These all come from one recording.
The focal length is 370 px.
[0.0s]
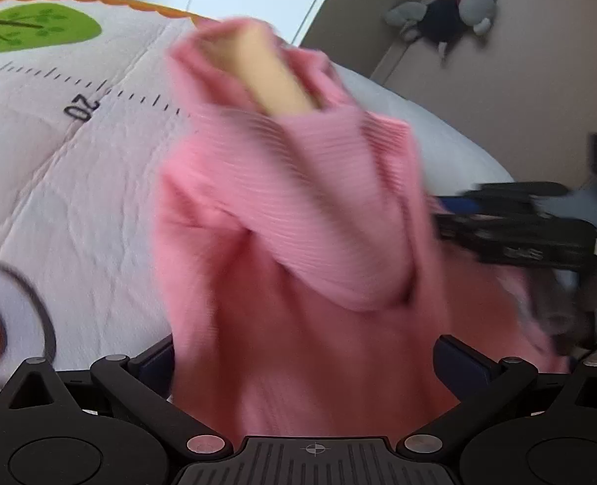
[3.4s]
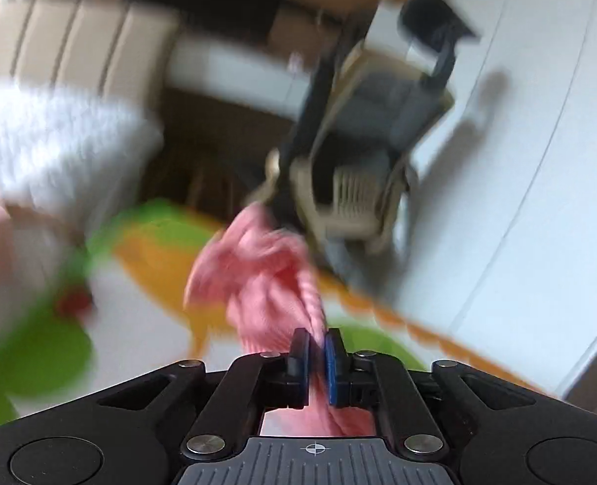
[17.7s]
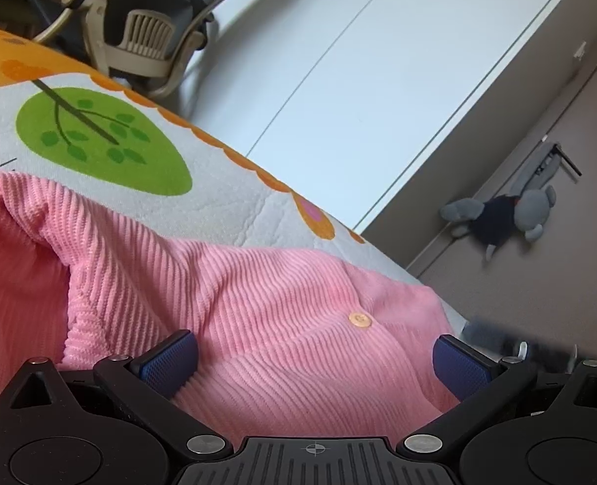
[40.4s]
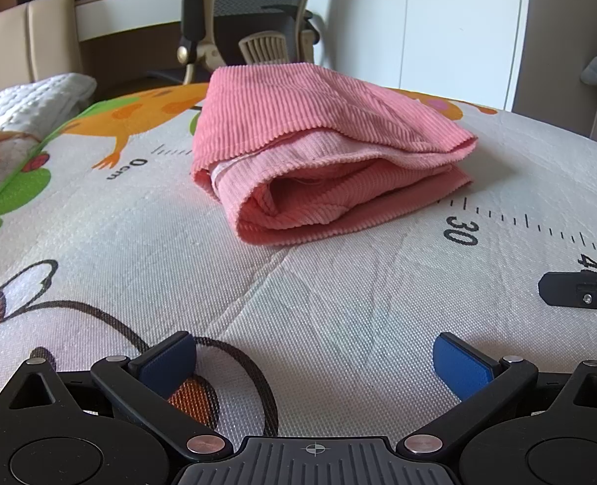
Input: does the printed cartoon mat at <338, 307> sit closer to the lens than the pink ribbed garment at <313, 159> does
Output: Yes
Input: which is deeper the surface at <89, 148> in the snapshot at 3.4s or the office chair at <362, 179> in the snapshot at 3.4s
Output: office chair at <362, 179> in the snapshot at 3.4s
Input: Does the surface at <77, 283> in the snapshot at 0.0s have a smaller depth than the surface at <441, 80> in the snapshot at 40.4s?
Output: Yes
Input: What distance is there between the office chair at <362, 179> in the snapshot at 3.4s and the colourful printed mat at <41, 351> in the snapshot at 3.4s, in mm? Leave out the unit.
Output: 906
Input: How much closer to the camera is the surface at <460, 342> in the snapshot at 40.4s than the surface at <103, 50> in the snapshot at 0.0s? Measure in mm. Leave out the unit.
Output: 146
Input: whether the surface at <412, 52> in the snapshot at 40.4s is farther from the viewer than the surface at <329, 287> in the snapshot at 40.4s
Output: Yes
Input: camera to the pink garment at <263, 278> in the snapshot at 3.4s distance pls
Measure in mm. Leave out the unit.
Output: 166
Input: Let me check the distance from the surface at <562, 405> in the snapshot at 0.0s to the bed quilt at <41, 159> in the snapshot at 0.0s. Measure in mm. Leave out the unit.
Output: 248
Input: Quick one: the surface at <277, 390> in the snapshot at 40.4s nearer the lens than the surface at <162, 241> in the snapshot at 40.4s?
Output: Yes
